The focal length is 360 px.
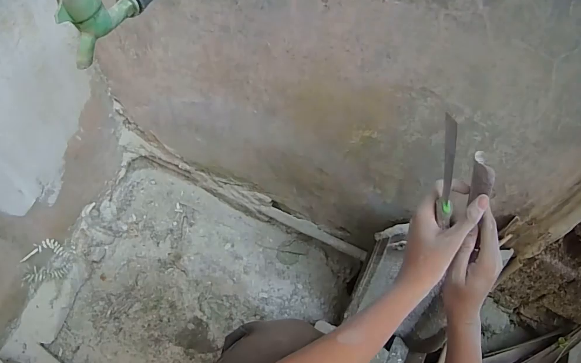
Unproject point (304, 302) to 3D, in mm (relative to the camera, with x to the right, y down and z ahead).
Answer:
(44, 289, 842)

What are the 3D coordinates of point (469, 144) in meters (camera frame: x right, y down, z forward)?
(0.261, -0.051, 0.471)

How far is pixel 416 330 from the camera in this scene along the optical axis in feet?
2.576

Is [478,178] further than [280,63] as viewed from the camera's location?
No

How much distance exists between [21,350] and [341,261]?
854 millimetres

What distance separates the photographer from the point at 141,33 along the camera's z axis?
0.545 m

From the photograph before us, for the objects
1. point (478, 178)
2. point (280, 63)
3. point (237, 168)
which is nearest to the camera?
point (478, 178)

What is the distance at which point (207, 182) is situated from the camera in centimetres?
87.9

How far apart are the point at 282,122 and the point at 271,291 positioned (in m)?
0.432

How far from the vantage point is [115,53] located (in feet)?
1.980

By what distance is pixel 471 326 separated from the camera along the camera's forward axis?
37.8 cm

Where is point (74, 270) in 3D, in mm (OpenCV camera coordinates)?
(-516, 222, 744)

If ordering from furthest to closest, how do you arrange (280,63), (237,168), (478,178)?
(237,168)
(280,63)
(478,178)

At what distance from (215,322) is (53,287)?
0.411 meters

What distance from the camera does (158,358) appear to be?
2.379ft

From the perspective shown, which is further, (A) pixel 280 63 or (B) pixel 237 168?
(B) pixel 237 168

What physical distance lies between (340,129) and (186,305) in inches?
21.47

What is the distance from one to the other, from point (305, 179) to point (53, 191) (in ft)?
1.729

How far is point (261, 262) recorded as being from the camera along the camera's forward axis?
871mm

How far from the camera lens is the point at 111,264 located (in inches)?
31.90

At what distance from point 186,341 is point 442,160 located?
2.169 feet

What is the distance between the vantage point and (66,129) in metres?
0.624

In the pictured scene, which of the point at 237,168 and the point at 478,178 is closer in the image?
the point at 478,178
